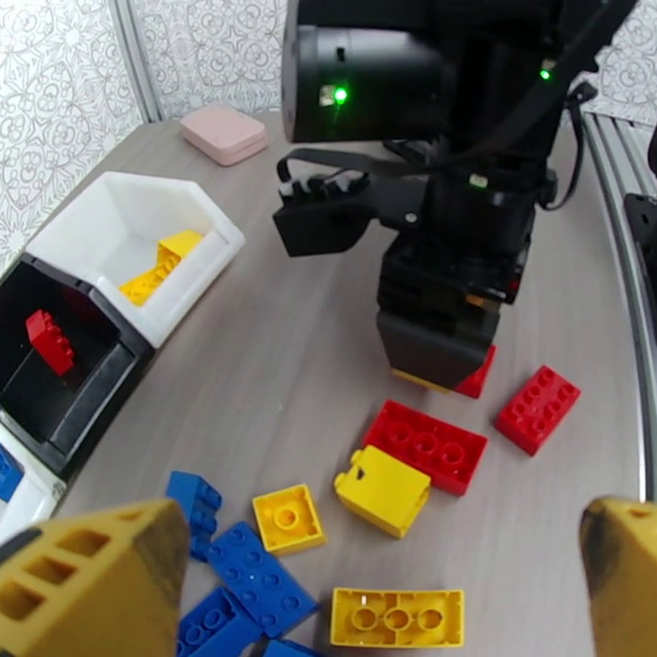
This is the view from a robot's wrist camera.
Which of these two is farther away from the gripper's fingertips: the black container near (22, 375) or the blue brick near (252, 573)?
the black container
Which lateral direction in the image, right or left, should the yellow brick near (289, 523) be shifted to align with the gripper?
right
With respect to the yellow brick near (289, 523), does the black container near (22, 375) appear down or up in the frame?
up
